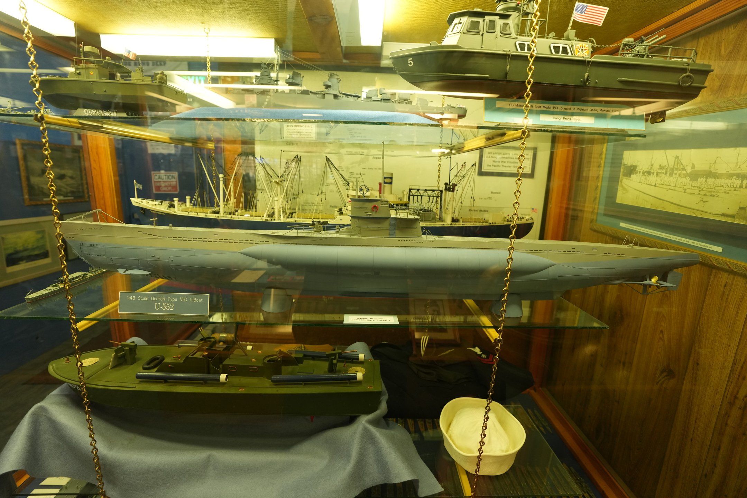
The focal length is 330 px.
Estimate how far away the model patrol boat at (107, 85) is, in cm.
58.7
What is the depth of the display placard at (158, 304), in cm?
69.2
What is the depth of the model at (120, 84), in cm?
58.7
